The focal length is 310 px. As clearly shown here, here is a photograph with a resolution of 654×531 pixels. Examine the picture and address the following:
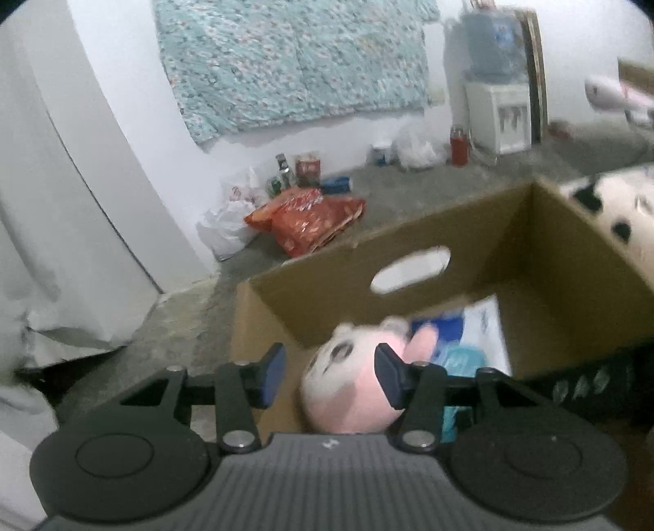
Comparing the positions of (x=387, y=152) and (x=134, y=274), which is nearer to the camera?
(x=134, y=274)

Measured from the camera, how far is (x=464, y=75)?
1.187 meters

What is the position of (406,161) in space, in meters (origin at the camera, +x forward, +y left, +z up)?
(1.374, -0.374, 0.538)

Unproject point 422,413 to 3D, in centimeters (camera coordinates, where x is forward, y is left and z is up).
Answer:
(6.8, -2.3, -3.5)

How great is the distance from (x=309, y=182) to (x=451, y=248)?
1.283 meters

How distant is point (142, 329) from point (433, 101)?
171.6cm

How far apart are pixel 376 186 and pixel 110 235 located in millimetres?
1131

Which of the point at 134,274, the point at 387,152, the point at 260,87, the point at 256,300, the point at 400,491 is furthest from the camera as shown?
the point at 387,152

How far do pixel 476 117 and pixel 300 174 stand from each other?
966 millimetres

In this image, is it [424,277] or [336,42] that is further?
[336,42]

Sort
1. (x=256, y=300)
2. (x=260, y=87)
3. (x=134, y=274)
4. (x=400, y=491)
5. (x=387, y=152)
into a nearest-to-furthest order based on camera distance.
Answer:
1. (x=400, y=491)
2. (x=256, y=300)
3. (x=134, y=274)
4. (x=260, y=87)
5. (x=387, y=152)

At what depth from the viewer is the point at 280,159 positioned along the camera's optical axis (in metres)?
1.369

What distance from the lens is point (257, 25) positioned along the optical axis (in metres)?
1.004

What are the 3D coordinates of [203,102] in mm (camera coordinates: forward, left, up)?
(1169, 587, 794)

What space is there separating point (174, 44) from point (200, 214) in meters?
0.854

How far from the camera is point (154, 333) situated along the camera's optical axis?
3.352ft

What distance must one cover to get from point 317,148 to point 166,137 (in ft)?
2.410

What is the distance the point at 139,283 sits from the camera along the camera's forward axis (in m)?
1.018

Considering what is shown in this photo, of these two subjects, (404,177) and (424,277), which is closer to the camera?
(424,277)

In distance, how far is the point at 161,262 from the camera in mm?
1053

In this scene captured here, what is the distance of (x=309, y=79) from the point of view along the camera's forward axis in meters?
1.201

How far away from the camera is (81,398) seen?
828 mm

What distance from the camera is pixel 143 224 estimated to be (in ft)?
3.073
